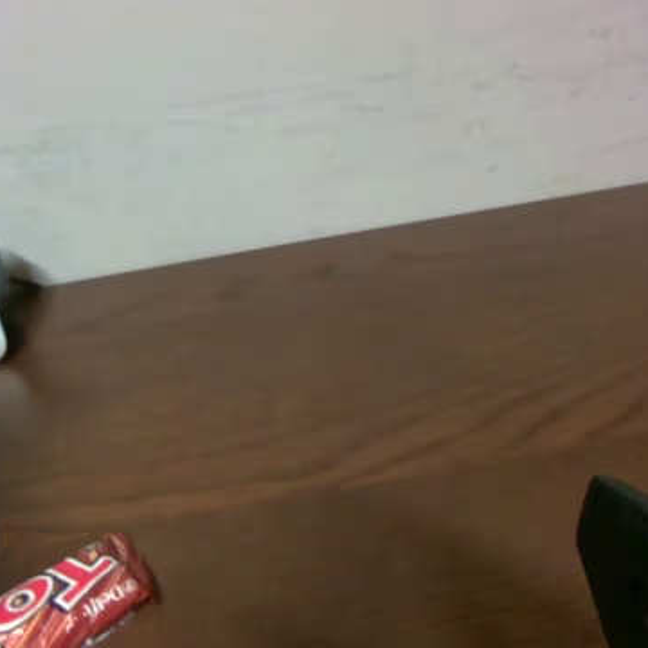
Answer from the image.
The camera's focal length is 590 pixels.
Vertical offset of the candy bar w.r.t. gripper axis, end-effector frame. 5.7 in down.
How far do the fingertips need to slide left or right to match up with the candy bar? 3.5 in to the left.
